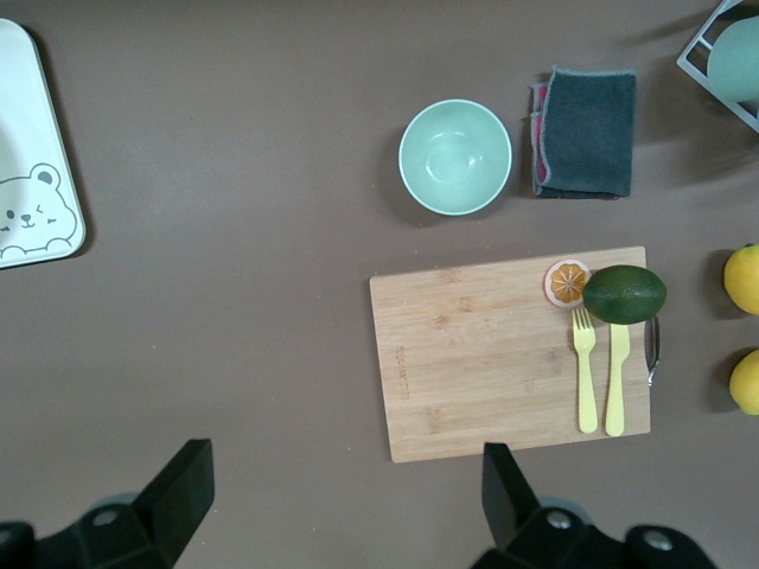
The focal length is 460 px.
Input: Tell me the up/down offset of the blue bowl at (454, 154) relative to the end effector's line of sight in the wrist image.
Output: Up by 16.7 cm
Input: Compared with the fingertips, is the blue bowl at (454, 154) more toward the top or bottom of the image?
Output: Top
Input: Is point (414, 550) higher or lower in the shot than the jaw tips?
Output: Lower
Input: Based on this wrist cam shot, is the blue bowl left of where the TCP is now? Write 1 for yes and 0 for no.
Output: 0
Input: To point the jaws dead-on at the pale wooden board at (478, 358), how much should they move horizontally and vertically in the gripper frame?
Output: Right by 13.0 cm / down by 7.2 cm
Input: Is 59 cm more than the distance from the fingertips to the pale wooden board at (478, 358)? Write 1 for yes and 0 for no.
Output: 1
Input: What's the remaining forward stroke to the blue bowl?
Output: 37.7 cm
